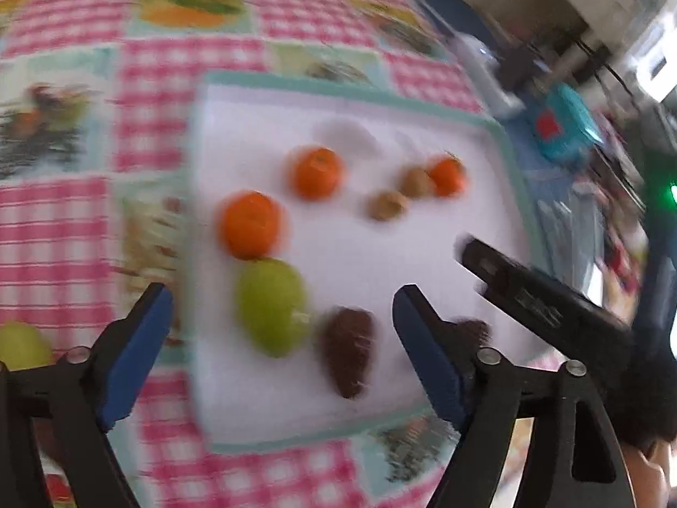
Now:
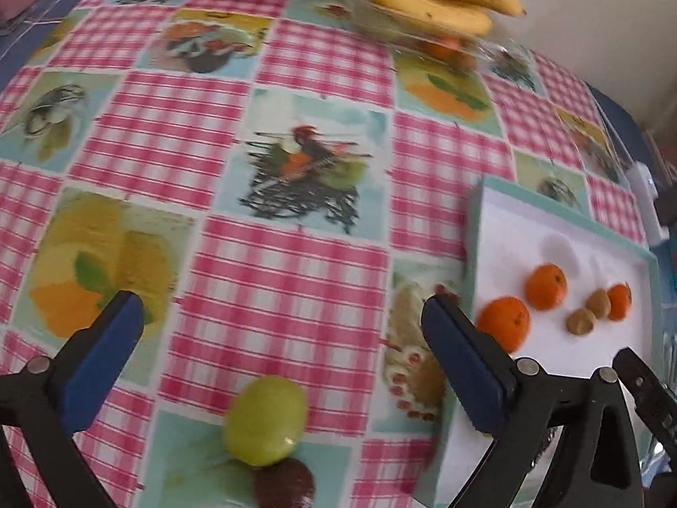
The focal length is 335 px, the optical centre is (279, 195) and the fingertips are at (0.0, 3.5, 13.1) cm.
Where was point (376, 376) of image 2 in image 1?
[115, 306]
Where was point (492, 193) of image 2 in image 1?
[223, 88]
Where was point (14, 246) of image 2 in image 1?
out of view
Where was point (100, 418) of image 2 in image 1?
out of view
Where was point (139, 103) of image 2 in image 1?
out of view
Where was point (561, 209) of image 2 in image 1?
[332, 88]
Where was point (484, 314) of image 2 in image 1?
[215, 217]
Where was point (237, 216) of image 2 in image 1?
out of view
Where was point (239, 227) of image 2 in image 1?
out of view
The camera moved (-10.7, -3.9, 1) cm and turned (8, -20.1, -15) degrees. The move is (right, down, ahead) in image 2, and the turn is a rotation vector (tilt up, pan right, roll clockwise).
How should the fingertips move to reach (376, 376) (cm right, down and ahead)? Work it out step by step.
In image 1: (115, 306)
Lens distortion: too large to triangulate
Estimated depth ≈ 17.6 cm
Right of the camera ≈ 5.9 cm
Down from the camera ≈ 11.0 cm
From the fingertips = (right, down, depth) − fingertips = (5.9, 11.0, 17.6) − (0.0, 3.5, 13.1) = (5.9, 7.5, 4.5) cm
Would closing now pinch that exact spot? no
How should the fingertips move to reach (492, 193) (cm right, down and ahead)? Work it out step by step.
In image 1: (223, 88)
Lens distortion: too large to triangulate
Estimated depth ≈ 22.8 cm
Right of the camera ≈ 16.9 cm
Down from the camera ≈ -0.2 cm
From the fingertips = (right, down, depth) − fingertips = (16.9, -0.2, 22.8) − (0.0, 3.5, 13.1) = (16.9, -3.7, 9.7) cm
Would closing now pinch that exact spot? no
